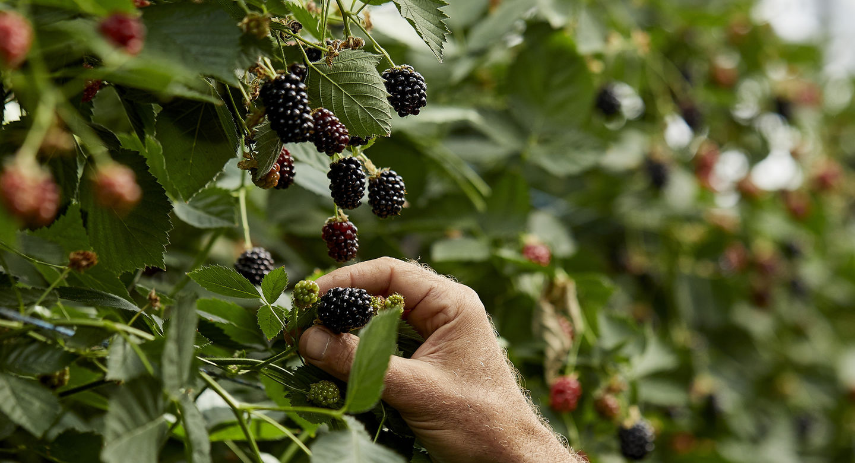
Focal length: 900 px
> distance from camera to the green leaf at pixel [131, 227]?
43.0 centimetres.
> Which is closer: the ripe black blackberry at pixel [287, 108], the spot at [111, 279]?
The ripe black blackberry at pixel [287, 108].
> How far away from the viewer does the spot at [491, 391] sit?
48.0 centimetres.
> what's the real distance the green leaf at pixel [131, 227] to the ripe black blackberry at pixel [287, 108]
10.6 centimetres.
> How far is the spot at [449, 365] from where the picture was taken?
47.0 centimetres.
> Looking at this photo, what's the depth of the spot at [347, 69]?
42.6 centimetres.
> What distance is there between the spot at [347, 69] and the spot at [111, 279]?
15.7 centimetres.
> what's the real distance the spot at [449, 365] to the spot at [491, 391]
2.9 centimetres.
